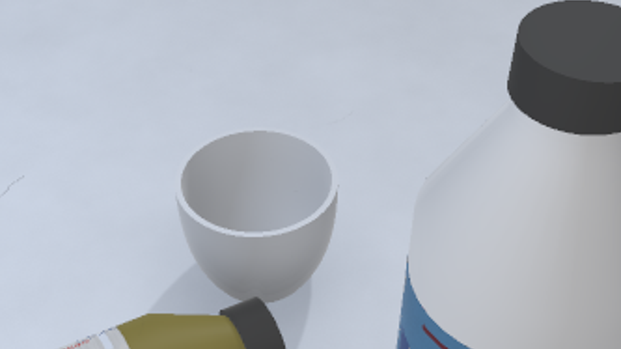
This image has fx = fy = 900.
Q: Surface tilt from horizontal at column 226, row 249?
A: 88°
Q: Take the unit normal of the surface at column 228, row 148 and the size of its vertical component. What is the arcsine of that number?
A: 1°
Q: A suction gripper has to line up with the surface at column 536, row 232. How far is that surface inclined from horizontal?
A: 62°
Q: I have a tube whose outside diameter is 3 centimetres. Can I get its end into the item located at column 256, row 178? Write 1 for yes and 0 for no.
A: 1
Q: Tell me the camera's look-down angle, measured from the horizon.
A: 42°
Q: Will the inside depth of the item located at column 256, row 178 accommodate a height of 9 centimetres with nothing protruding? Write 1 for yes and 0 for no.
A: 0
